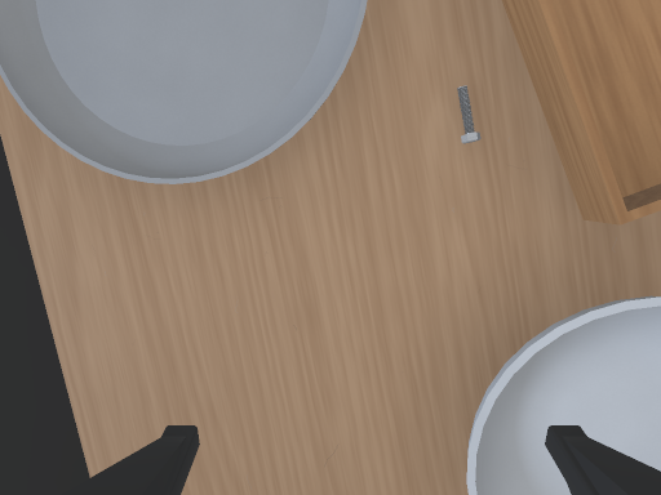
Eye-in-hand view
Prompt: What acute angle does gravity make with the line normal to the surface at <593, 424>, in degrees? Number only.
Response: 0

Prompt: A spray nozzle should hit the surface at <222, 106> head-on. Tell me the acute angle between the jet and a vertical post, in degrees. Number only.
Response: 0

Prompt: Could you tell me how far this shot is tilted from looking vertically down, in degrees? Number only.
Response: 10

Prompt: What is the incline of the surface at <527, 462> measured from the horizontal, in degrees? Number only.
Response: 25

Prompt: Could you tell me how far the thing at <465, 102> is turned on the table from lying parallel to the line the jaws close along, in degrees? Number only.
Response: 79

